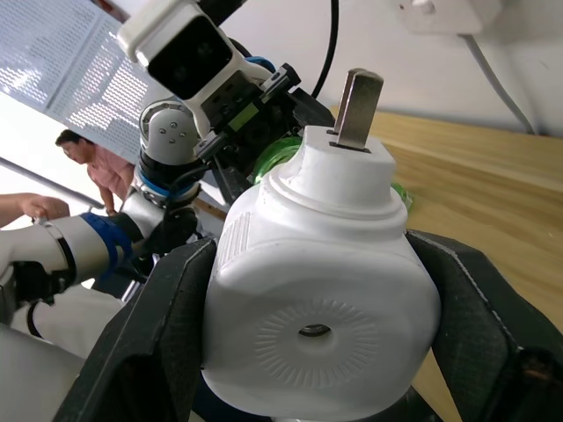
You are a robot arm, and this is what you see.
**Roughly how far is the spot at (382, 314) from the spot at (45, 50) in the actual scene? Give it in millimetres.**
1305 mm

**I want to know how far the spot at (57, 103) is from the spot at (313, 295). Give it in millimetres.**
1298 mm

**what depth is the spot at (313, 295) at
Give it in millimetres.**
74 mm

